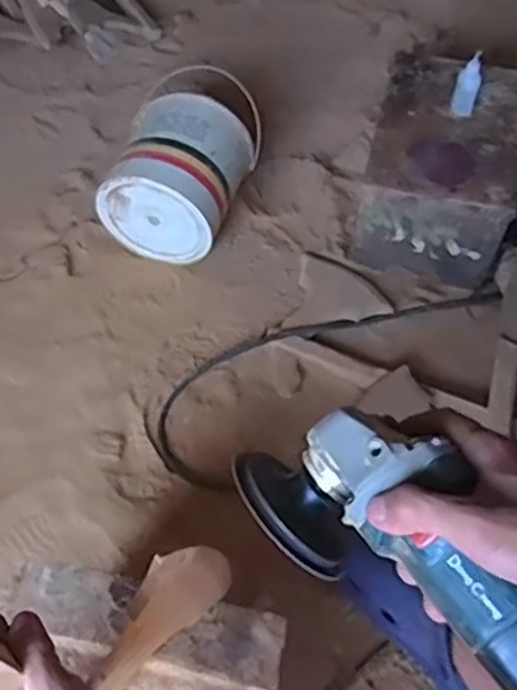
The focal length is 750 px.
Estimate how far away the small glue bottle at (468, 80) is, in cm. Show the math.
Edges: (478, 51), (459, 118)
Real size ≈ 10.1 cm
Size in pixels = √((478 - 459)² + (118 - 51)²) = 70 px
Distance = focal length · real size / size in pixels = 750 · 10.1 / 70 = 108.2 cm
